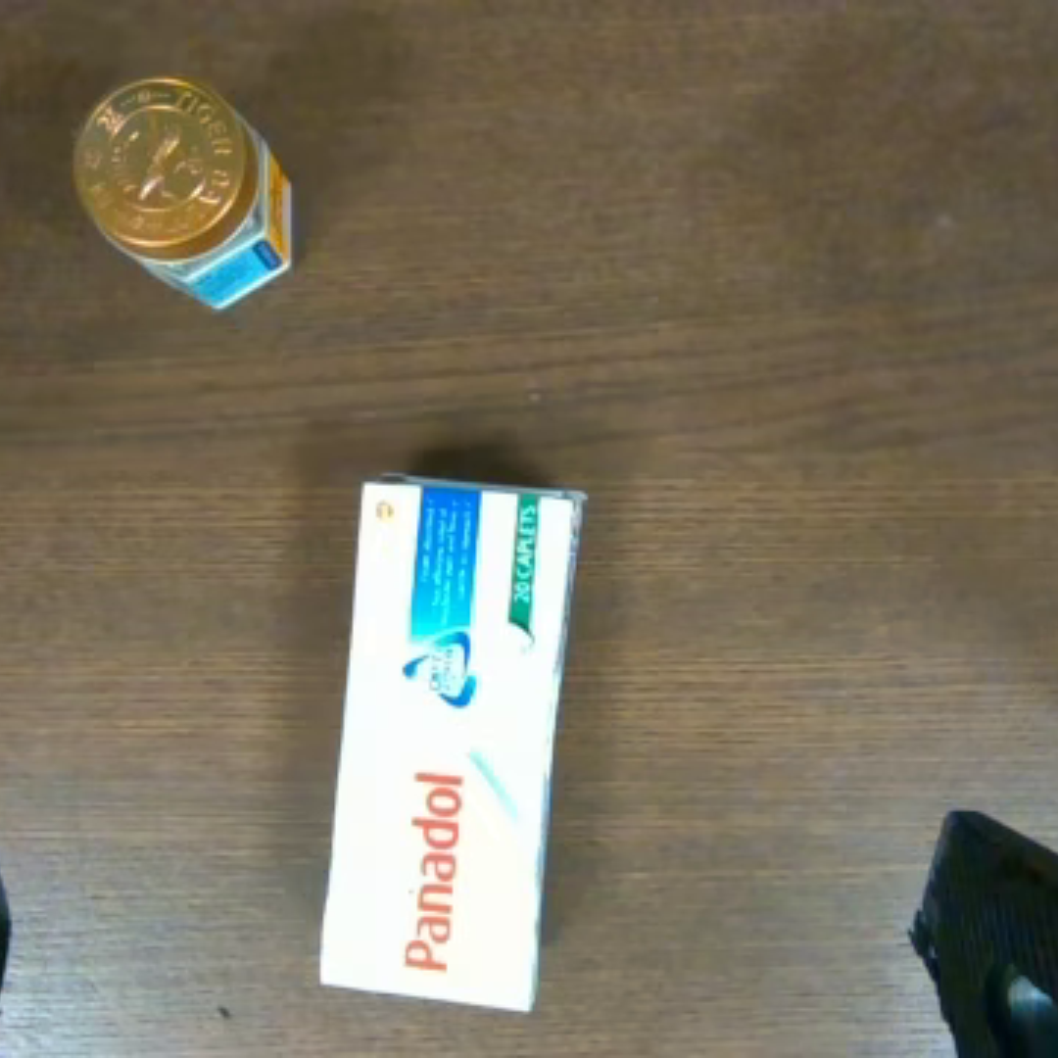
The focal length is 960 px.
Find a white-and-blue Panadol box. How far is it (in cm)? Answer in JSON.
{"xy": [465, 545], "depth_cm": 22.3}
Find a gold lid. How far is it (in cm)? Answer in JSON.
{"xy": [166, 171], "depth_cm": 20.8}
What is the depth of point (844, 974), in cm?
24.6
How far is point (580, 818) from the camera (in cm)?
25.0
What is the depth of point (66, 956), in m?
0.254
